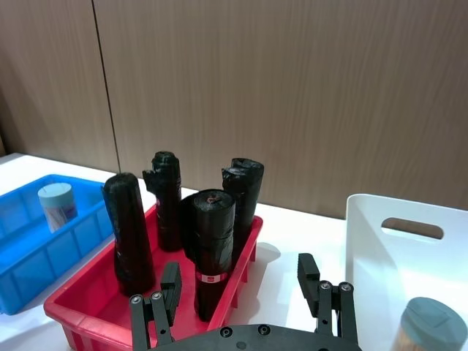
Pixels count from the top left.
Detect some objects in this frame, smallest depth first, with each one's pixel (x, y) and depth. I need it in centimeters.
- container with teal lid: [427, 324], 25.9 cm
- black wrapped cylinder: [208, 217], 28.3 cm
- red plastic basket: [93, 314], 34.6 cm
- blue plastic basket: [32, 258], 36.0 cm
- black wrapped cylinder: [133, 265], 36.0 cm
- black wrapped cylinder: [243, 180], 37.9 cm
- black wrapped cylinder: [163, 180], 41.2 cm
- white plastic bin: [387, 269], 43.6 cm
- container with teal lid: [57, 202], 46.2 cm

